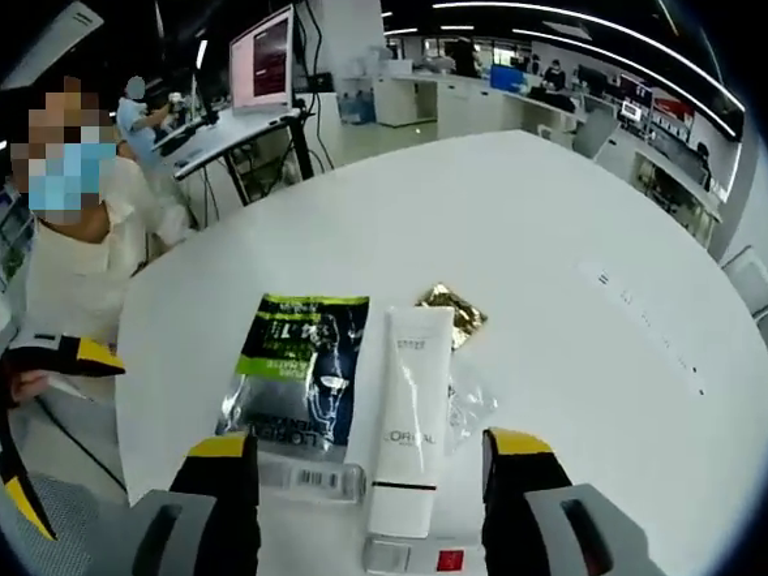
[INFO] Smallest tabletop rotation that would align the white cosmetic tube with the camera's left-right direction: 86°
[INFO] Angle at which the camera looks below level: 47°
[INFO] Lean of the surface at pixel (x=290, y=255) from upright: 90°
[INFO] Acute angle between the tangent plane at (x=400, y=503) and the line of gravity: 84°
